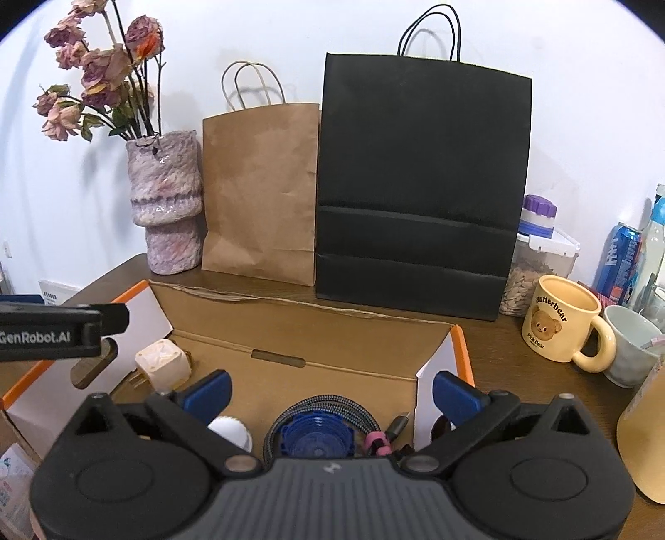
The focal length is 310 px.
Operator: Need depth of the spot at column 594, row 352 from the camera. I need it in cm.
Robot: Approximately 28.0 cm.
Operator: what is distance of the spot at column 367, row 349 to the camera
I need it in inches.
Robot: It's roughly 11.1 in from the lens.
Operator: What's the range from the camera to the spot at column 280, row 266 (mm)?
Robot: About 456 mm from the camera.
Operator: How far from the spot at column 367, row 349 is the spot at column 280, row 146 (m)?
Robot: Around 0.303 m.
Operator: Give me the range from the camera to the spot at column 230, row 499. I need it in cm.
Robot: Approximately 4.4 cm.
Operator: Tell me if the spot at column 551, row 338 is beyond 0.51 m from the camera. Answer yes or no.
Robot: no
